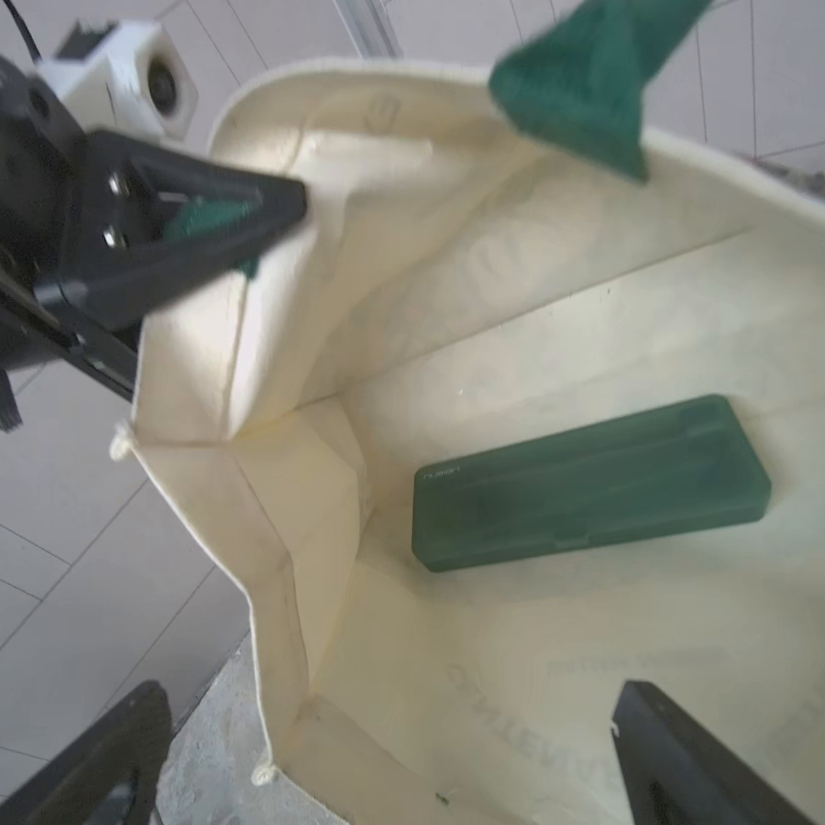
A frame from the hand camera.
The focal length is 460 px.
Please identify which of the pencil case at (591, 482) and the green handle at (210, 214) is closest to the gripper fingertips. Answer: the green handle
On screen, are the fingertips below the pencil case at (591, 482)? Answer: yes
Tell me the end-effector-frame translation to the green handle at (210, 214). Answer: left: 6.7 cm / up: 7.8 cm / forward: 11.4 cm
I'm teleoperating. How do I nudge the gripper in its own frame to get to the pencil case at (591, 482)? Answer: right: 10.4 cm / down: 4.8 cm / forward: 14.9 cm
